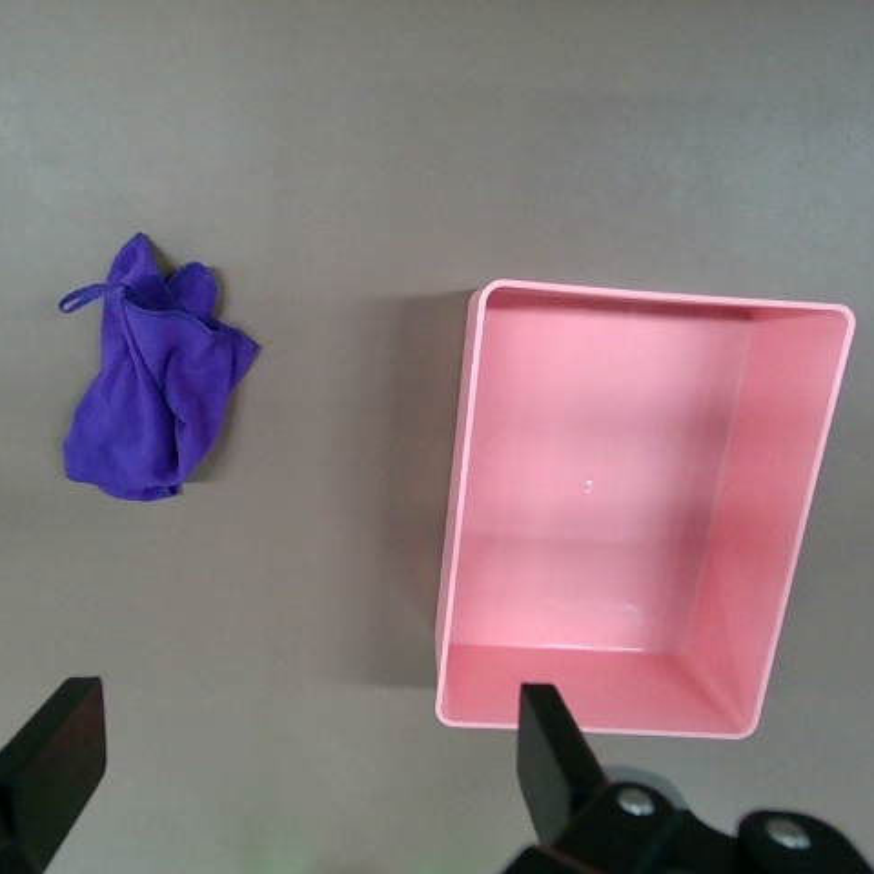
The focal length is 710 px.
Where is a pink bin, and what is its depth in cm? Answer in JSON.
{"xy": [641, 428], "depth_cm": 56.2}
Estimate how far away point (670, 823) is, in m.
0.100
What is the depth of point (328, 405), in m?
0.557
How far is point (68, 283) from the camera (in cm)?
53.1
